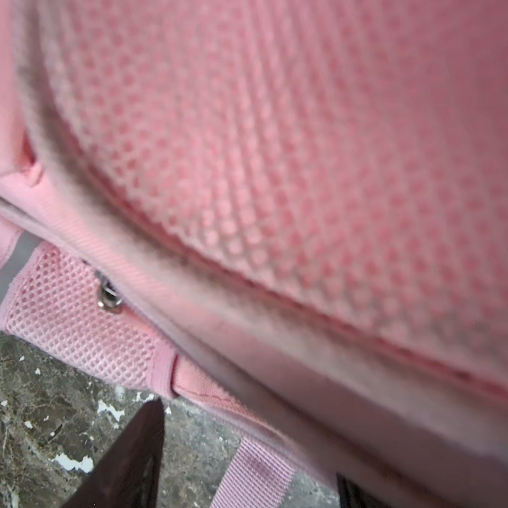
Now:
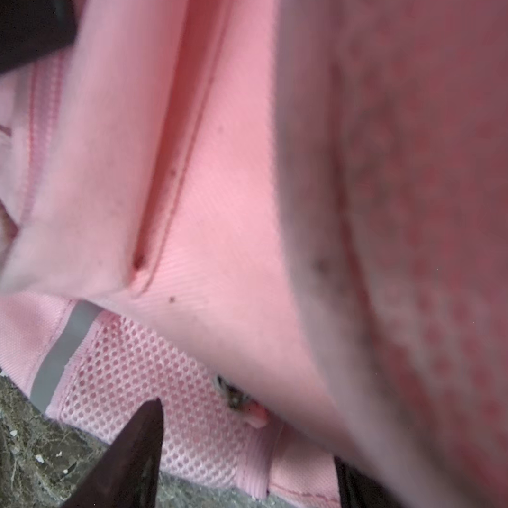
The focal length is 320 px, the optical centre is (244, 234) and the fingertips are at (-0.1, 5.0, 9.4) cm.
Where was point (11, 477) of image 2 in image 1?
[3, 445]
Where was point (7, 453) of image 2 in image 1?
out of view
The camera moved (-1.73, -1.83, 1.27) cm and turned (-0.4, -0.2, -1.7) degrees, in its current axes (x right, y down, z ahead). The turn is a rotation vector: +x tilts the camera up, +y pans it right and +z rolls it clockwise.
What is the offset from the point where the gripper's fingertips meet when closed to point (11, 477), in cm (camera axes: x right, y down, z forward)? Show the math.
In image 1: (3, 445)
Lens distortion: small
Corrected for the turn = (3, 445) rotated by (0.4, 0.2, 1.7) degrees = (0, 434)
Disparity in y = 434 − 477 = -43 px
Pixels from centre = 434 − 234 = 200 px
Depth = (focal length × move down − pixels from centre × move ahead) / disparity = (320 × (-1.83) − 200 × 1.27) / (-43) = (-585.6 − 254) / (-43) = -839.6 / (-43) = 19.5 cm
Right of the camera ≈ -14.3 cm
Down from the camera ≈ 13.9 cm
From the fingertips = (right, down, depth) − fingertips = (-14.3, 13.9, 19.5) − (-0.1, 5.0, 9.4) = (-14.2, 8.9, 10.1) cm
Is that point where the fingertips would close? no
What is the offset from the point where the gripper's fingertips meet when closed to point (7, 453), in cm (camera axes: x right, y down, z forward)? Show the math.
In image 1: out of view, so can't triangulate
Depth ≈ 20.5 cm
Right of the camera ≈ -15.3 cm
Down from the camera ≈ 13.2 cm
From the fingertips = (right, down, depth) − fingertips = (-15.3, 13.2, 20.5) − (-0.1, 5.0, 9.4) = (-15.2, 8.2, 11.1) cm
Is that point where the fingertips would close? no
